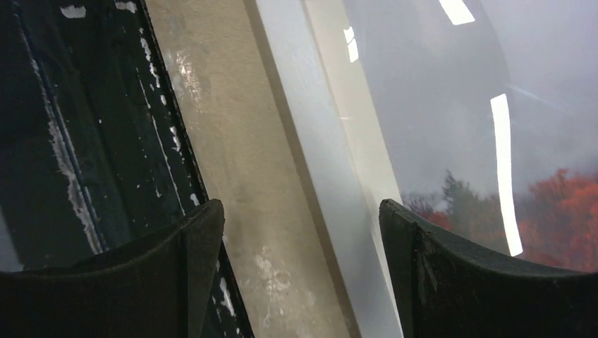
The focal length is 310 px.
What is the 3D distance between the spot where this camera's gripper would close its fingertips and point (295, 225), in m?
0.025

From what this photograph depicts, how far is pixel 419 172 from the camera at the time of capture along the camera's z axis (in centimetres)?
16.4

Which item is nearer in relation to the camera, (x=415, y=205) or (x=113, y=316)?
(x=113, y=316)

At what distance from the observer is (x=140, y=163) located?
0.170 metres

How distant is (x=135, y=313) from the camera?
72 mm

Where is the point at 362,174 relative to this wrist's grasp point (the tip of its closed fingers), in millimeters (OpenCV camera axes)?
(33, -15, 16)

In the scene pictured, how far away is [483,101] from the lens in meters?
0.159

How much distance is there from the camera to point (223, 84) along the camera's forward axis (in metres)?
0.166

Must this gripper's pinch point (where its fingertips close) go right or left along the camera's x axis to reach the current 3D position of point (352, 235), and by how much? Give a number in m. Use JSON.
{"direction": "right", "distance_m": 0.028}

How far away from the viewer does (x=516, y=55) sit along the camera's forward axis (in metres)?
0.155

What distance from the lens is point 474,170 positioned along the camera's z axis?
162 mm

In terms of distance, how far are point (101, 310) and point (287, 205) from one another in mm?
114

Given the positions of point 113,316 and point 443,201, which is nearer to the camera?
point 113,316

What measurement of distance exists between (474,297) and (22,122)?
222mm

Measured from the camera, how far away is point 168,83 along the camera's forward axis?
167 mm

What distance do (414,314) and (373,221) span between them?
0.068 meters

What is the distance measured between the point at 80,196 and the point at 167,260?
0.118 meters

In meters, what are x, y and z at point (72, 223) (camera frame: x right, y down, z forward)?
(-0.131, 0.028, 0.170)

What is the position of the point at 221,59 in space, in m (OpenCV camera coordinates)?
(-0.045, -0.062, 0.165)

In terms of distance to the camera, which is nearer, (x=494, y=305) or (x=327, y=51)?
(x=494, y=305)

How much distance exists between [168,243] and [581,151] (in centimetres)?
19.9

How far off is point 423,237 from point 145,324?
82 millimetres

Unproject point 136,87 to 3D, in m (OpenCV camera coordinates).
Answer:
(-0.092, -0.047, 0.166)

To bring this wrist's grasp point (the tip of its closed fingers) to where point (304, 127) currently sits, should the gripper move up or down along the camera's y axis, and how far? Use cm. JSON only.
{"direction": "up", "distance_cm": 4.0}

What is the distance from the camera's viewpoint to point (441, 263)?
0.084 m
